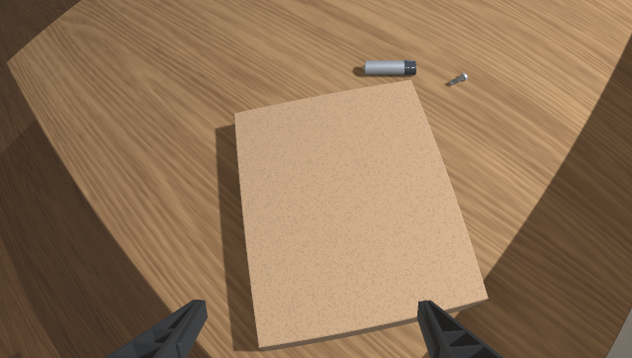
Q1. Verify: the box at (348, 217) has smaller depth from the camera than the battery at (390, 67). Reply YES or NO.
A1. YES

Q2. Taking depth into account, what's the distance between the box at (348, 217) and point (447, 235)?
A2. 7.4 centimeters

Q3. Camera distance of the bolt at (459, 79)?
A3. 38.3 centimeters

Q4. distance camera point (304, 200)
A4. 31.3 centimeters

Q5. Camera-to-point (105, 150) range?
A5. 39.3 centimeters

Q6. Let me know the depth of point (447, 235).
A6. 28.7 centimeters

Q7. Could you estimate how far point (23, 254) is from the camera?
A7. 112.2 centimeters

